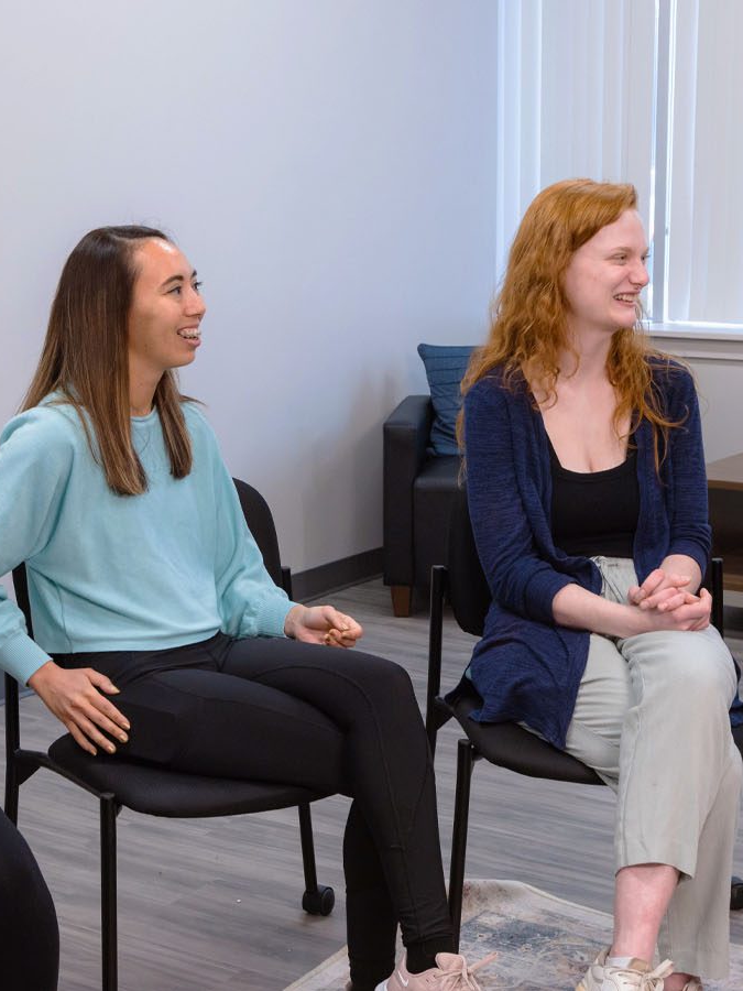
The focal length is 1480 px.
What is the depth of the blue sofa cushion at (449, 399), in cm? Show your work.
Edge pixels: (448, 345), (442, 456)
True size ≈ 37.8 cm
Size in the image = √((448 - 442)² + (456 - 345)²) = 111 px
Depth = focal length · true size / size in the image = 1480 · 37.8 / 111 = 504.0 cm
